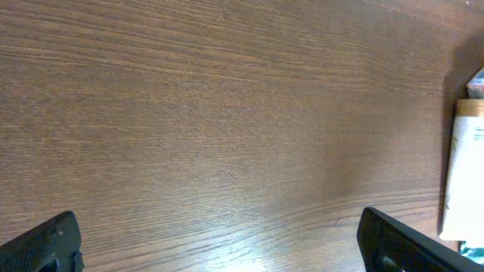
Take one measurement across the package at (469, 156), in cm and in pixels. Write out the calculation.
Actual span ~ 21.6 cm
Edges: (469, 99), (469, 240)
Span in the image = 240 - 99 = 141 px
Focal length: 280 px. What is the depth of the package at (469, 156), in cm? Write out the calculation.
Distance from the camera = focal length * actual span / span in the image = 280 * 21.6 / 141 = 42.9 cm
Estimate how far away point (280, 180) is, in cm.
28.9
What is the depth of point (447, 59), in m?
0.423
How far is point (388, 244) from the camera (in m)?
0.079
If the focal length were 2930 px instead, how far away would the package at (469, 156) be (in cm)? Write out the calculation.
Distance from the camera = focal length * actual span / span in the image = 2930 * 21.6 / 141 = 448.9 cm
